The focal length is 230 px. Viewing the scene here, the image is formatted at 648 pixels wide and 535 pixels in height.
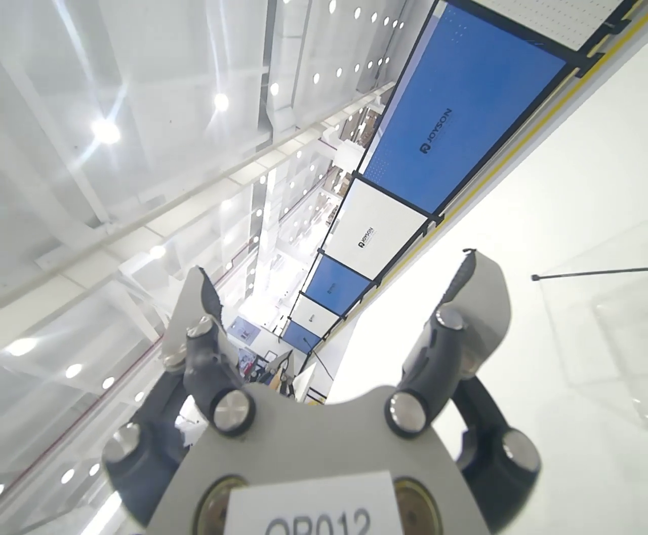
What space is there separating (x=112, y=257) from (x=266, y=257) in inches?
110.14

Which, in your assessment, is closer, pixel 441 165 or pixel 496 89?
pixel 496 89

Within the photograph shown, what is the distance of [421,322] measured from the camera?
0.432 metres

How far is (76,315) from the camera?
320.0 centimetres

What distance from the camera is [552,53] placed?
4.029 feet

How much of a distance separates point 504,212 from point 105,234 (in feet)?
13.950

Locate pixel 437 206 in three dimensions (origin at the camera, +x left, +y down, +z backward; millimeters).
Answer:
(-922, -412, -2109)

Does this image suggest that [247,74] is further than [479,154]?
Yes

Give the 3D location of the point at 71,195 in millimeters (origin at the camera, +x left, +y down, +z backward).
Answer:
(2984, -621, -2505)

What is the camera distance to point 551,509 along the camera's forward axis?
0.459 ft

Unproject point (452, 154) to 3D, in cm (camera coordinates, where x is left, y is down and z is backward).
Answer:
(-90.8, -77.6, -180.5)

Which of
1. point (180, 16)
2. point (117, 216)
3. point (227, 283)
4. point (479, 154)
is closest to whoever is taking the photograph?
point (479, 154)

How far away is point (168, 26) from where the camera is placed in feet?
7.596

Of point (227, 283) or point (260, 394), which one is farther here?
point (227, 283)

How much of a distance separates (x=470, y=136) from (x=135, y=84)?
3.348 m

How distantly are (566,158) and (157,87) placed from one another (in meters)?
3.700

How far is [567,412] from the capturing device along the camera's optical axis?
162mm

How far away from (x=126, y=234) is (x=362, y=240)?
329.4 centimetres

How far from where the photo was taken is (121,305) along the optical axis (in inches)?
143.39

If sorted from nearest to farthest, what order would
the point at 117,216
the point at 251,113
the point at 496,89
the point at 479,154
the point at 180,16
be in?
the point at 496,89, the point at 479,154, the point at 180,16, the point at 117,216, the point at 251,113

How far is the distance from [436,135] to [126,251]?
391.3 centimetres

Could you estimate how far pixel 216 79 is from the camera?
2997mm

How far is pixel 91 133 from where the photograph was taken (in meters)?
2.341
